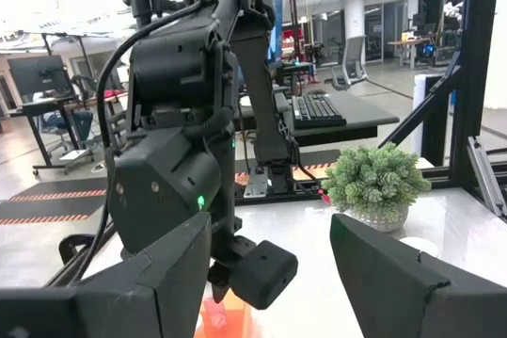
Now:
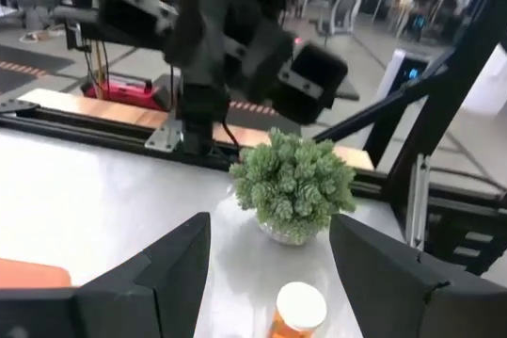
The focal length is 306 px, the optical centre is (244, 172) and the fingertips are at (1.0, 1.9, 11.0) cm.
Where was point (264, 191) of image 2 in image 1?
[355, 187]
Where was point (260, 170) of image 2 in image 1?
[346, 176]
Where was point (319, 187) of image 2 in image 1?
[395, 173]
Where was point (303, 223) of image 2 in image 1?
[393, 204]
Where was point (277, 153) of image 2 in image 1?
[355, 159]
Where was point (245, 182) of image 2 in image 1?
[337, 189]
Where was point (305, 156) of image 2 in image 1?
[376, 154]
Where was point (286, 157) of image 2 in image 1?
[362, 160]
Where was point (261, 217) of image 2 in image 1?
[358, 210]
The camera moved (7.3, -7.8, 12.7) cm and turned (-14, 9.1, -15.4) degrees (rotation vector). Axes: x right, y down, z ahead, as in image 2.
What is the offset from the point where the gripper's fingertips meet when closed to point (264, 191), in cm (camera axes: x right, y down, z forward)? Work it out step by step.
Match in image 1: (355, 187)
Lens distortion: small
Without the rotation = (355, 187) rotated by (14, -9.1, 15.4) degrees = (306, 135)
Disparity in y = 135 - 191 = -56 px
Pixels from centre = 135 - 172 = -37 px
Depth = (focal length * move down - pixels from centre * move ahead) / disparity = (306 * (-7.8) - (-37) * 12.7) / (-56) = (-2386.8 - (-469.9)) / (-56) = -1916.9 / (-56) = 34.2 cm
Right of the camera = (x - centre x) * depth / focal length = (264 - 244) * 34.2 / 306 = 2.2 cm
Down from the camera = (y - centre y) * depth / focal length = (191 - 172) * 34.2 / 306 = 2.1 cm
Offset = (right, down, depth) - fingertips = (2.2, 2.1, 34.2) - (1.0, 1.9, 11.0) = (1.2, 0.2, 23.2) cm
Between the fingers? no
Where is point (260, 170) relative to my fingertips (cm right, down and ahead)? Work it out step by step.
Match in image 1: (346, 176)
Lens distortion: small
Without the rotation = (346, 176) rotated by (14, -9.1, 15.4) degrees = (301, 122)
Disparity in y = 122 - 170 = -48 px
Pixels from centre = 122 - 172 = -50 px
Depth = (focal length * move down - pixels from centre * move ahead) / disparity = (306 * (-7.8) - (-50) * 12.7) / (-48) = (-2386.8 - (-635)) / (-48) = -1751.8 / (-48) = 36.5 cm
Right of the camera = (x - centre x) * depth / focal length = (260 - 244) * 36.5 / 306 = 1.9 cm
Down from the camera = (y - centre y) * depth / focal length = (170 - 172) * 36.5 / 306 = -0.2 cm
Offset = (right, down, depth) - fingertips = (1.9, -0.2, 36.5) - (1.0, 1.9, 11.0) = (0.9, -2.1, 25.5) cm
Between the fingers? no
